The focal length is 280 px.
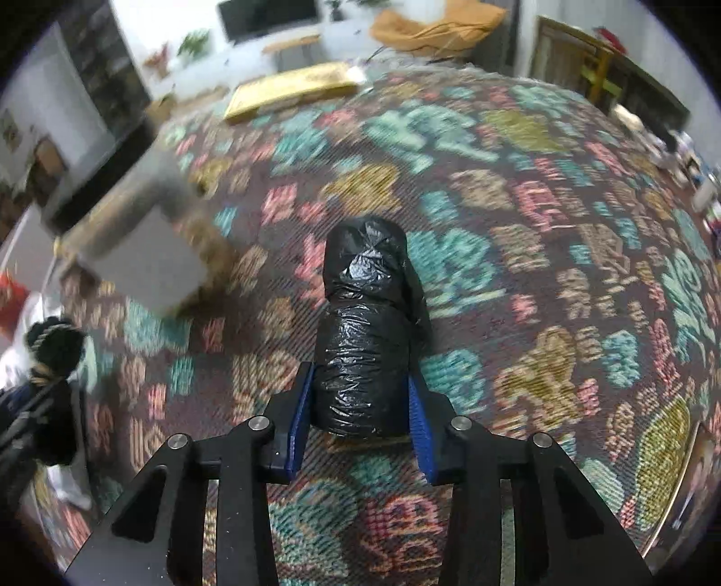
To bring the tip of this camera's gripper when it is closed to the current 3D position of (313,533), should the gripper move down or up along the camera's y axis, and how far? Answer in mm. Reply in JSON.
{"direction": "down", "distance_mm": 85}

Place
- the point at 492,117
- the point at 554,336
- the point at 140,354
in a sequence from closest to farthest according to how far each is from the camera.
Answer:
the point at 554,336, the point at 140,354, the point at 492,117

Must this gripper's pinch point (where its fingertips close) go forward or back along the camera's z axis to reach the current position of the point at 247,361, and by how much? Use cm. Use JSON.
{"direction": "forward", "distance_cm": 2.4}

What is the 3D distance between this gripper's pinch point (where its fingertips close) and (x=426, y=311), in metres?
0.048

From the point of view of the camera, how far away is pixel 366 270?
0.419 ft

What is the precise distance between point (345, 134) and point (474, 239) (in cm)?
17.3

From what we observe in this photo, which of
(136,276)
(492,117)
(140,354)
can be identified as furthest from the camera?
(492,117)

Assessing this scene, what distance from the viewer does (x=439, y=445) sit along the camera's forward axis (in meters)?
0.071

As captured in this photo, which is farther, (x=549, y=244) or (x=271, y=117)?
(x=271, y=117)

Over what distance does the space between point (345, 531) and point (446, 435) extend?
0.090 m

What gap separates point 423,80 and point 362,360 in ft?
1.394

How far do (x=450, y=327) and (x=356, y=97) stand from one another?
31.7 centimetres

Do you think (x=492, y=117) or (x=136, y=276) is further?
(x=492, y=117)

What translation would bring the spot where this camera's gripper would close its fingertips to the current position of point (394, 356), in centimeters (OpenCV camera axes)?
(1.4, -1.3, -2.0)

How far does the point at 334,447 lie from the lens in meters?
0.127

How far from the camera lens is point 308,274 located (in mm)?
175

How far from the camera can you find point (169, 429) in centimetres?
13.6

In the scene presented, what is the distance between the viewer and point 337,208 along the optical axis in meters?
0.199

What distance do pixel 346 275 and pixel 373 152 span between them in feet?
0.518

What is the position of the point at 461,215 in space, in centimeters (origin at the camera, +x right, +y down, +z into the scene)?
(7.6, -6.0, 18.6)

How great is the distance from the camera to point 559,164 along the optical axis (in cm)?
21.0

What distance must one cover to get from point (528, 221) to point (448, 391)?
5.67 inches

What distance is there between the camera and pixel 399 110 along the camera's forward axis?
267 mm

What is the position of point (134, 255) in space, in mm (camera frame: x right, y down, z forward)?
(-113, -22, 108)

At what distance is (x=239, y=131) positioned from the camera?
0.287m

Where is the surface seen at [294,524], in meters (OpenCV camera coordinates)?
(-0.033, 0.119, 0.108)

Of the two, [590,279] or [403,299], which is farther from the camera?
[590,279]
